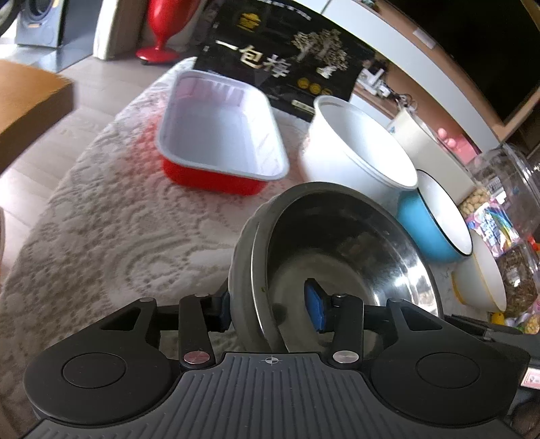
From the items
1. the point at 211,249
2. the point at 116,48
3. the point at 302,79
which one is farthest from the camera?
the point at 116,48

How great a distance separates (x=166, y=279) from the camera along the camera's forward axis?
0.508ft

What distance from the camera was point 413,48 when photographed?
109.4 centimetres

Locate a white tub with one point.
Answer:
(354, 149)

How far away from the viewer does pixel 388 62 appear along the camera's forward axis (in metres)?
1.443

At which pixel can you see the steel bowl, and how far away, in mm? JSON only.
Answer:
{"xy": [358, 249], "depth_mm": 199}

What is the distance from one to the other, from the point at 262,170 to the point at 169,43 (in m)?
1.433

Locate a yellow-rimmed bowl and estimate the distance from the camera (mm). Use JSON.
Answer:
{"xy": [482, 280], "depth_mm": 249}

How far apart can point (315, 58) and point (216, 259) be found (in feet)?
1.016

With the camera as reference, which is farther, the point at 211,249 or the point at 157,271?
the point at 211,249

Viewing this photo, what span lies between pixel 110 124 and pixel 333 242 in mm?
242

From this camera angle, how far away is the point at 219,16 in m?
0.251

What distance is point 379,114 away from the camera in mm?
1497

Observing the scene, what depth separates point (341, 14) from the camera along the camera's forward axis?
3.413 ft

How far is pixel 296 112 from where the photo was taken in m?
0.363

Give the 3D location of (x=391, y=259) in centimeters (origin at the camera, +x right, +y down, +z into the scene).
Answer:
(10.2, 3.1, 19.5)

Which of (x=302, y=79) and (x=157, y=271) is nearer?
(x=157, y=271)

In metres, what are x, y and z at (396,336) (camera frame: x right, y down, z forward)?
(0.040, 0.036, 0.067)

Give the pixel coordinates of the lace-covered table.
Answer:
(111, 236)

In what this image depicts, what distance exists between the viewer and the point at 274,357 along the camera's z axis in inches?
2.38

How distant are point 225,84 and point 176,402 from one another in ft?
1.062

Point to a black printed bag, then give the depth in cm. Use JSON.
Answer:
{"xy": [283, 60], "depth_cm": 30.0}
